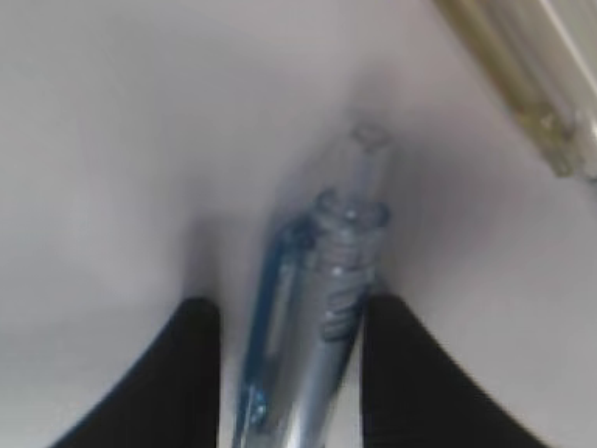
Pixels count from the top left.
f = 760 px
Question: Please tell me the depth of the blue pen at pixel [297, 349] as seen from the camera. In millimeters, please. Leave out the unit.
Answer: 112

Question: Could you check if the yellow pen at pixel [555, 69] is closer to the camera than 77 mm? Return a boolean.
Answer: False

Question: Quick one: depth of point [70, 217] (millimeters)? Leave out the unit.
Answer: 110

